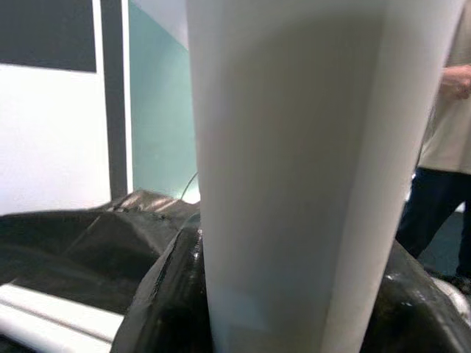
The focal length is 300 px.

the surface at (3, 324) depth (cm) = 33
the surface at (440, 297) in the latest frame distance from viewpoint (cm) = 6
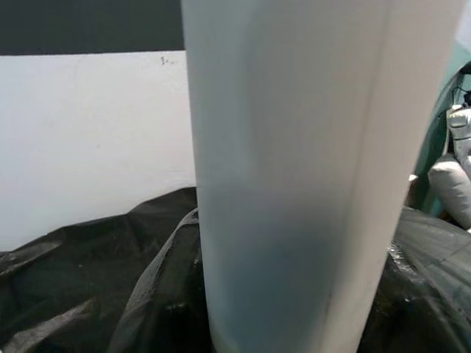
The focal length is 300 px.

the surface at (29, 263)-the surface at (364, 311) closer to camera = surface at (364, 311)
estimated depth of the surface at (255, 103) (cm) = 5
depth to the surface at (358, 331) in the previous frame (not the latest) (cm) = 6
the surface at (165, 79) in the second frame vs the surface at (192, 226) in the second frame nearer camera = surface at (192, 226) in the second frame
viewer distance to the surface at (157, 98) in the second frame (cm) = 50
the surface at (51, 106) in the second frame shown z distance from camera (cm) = 42
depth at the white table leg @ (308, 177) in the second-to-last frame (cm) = 5
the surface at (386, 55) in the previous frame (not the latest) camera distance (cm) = 4
